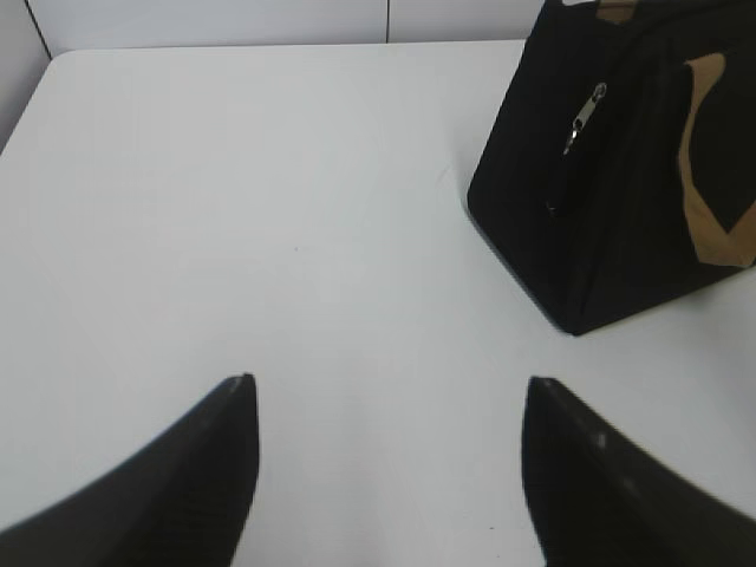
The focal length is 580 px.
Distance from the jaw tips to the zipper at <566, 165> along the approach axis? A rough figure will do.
10 in along the approach axis.

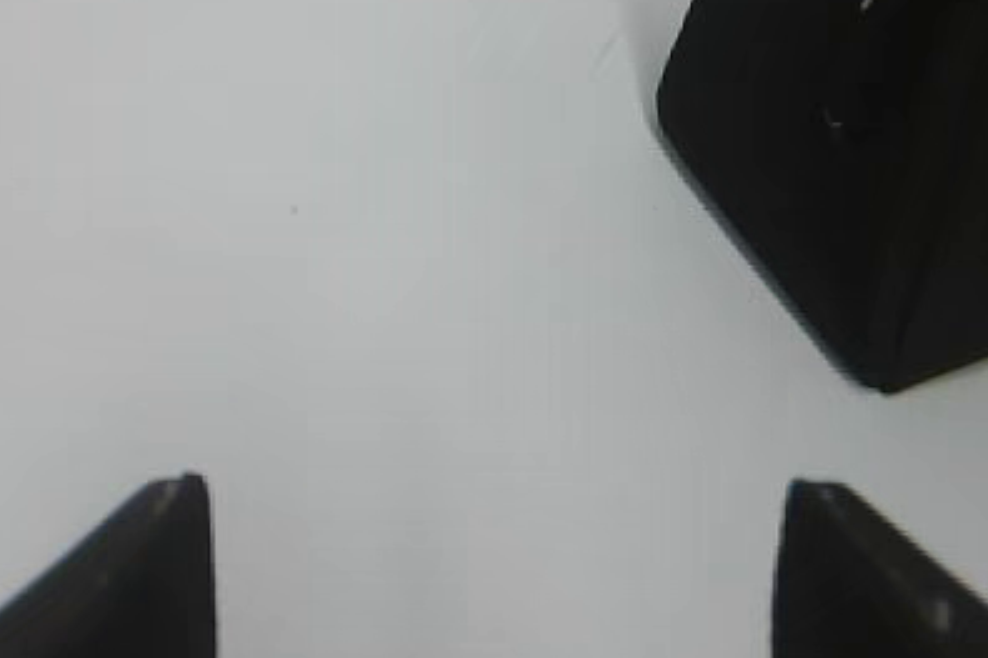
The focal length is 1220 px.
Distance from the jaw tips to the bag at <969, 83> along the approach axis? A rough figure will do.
9 in along the approach axis.

